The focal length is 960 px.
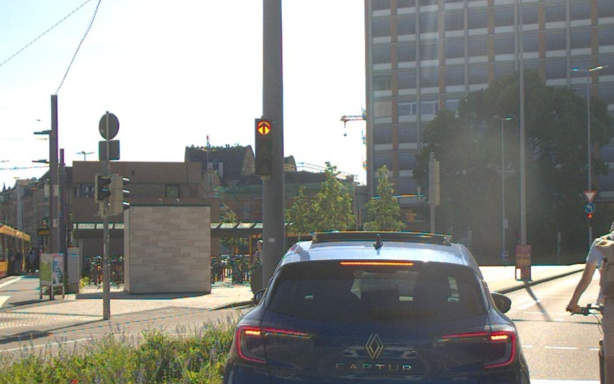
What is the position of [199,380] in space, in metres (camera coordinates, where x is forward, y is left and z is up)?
(9.46, 1.06, -1.77)

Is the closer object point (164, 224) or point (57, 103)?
point (164, 224)

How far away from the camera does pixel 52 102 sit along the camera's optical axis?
1465 inches

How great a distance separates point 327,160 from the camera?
52.6m

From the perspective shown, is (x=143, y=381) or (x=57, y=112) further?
(x=57, y=112)

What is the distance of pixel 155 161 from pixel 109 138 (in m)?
48.0

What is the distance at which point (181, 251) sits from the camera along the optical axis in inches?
1277

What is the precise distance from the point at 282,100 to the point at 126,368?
641cm

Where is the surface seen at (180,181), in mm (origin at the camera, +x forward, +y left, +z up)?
(70371, 9196, 708)

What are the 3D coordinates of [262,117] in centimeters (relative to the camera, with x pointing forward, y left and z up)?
(1415, 65, 103)

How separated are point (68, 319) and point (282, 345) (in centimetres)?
1794

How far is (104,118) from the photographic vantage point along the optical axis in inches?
891

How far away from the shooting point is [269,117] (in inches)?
566

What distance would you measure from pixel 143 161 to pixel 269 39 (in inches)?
2224

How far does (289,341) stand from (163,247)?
27.7 m

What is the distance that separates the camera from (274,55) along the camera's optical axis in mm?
14498

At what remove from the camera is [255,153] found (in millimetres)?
13975

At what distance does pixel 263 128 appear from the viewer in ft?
46.5

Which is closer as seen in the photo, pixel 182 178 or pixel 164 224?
pixel 164 224

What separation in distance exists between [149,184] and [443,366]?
66064 millimetres

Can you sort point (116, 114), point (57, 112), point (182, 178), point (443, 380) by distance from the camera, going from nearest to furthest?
point (443, 380)
point (116, 114)
point (57, 112)
point (182, 178)

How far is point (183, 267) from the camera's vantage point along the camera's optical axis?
1275 inches

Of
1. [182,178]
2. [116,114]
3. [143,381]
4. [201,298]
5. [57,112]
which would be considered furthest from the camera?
[182,178]
